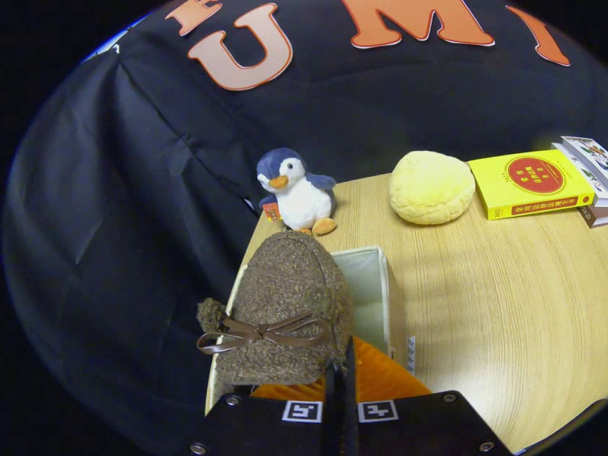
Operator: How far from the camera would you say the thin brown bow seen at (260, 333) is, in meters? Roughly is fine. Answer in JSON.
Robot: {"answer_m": 0.12}
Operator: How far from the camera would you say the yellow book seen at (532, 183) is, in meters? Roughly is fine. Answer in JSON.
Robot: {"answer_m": 0.29}
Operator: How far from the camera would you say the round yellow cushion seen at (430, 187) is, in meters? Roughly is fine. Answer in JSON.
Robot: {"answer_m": 0.34}
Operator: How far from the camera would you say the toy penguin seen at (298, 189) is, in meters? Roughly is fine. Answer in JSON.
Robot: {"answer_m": 0.48}
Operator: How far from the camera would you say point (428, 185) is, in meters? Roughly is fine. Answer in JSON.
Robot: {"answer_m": 0.35}
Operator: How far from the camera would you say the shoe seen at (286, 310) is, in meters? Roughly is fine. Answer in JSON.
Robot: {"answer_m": 0.13}
